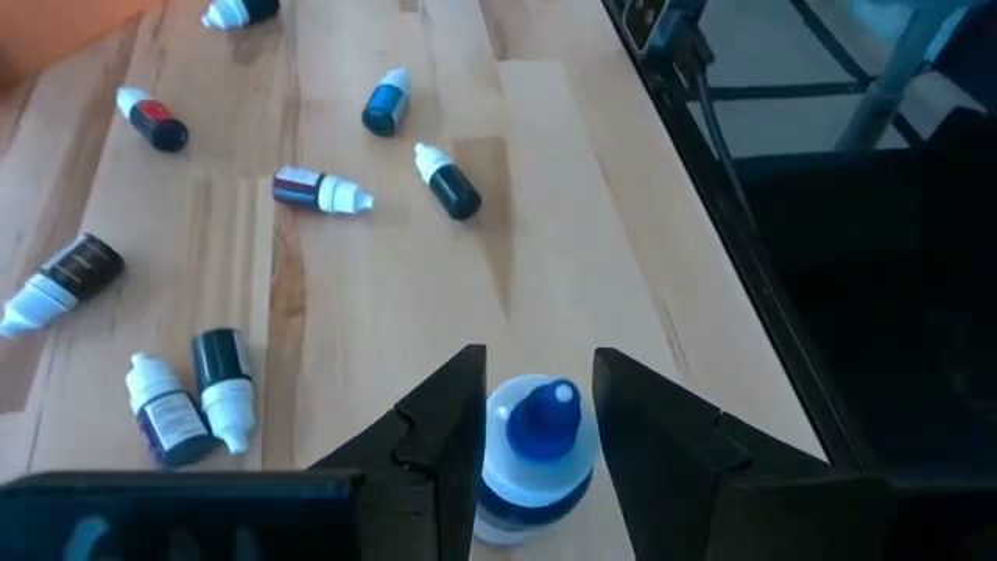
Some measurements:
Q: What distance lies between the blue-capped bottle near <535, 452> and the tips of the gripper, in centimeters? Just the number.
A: 1.7
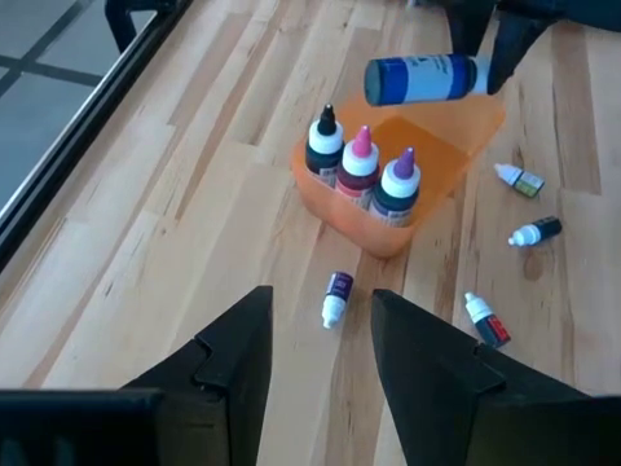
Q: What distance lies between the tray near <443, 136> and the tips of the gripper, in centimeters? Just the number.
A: 40.6
